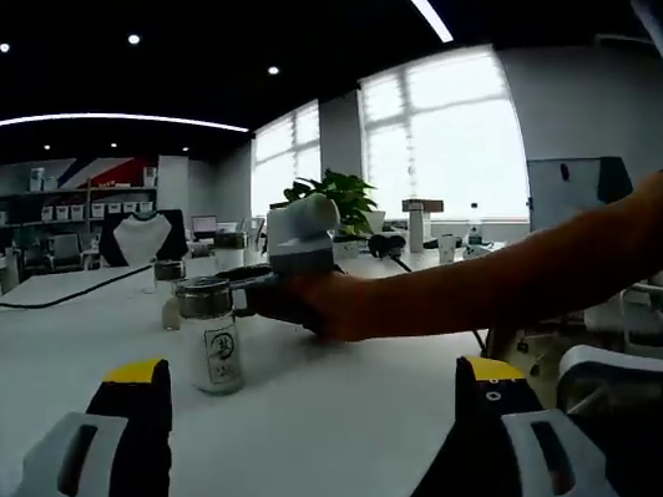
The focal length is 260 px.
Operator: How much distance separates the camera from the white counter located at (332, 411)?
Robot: 15.6 cm from the camera.
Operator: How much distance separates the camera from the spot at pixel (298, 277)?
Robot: 25.1 cm from the camera.
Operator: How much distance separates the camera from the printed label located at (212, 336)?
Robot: 16.1 cm from the camera.
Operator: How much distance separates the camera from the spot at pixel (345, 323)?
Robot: 23.7 cm from the camera.
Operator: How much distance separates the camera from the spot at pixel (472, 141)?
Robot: 200.6 cm from the camera.
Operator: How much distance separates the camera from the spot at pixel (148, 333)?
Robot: 26.5 cm from the camera.
